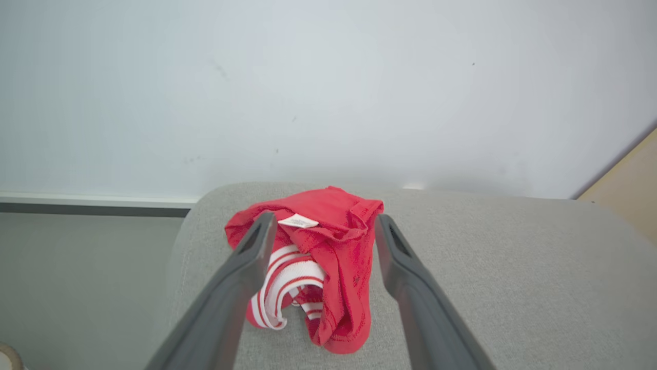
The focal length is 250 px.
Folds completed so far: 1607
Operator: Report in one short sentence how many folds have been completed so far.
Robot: So far, 1607 folds have been completed.
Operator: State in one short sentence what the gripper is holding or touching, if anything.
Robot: The gripper does not appear to be holding anything, as its fingers are open.
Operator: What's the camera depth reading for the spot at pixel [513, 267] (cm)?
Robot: About 34.8 centimetres
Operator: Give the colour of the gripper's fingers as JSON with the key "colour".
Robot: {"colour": "dark grey"}
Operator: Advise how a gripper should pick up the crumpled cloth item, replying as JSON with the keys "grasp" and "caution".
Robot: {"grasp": "pinch a raised fold of the fabric between the fingers and lift slowly", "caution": "it is soft and may unfold or drag as it is lifted"}
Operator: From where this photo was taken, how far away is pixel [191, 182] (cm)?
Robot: About 62.0 centimetres
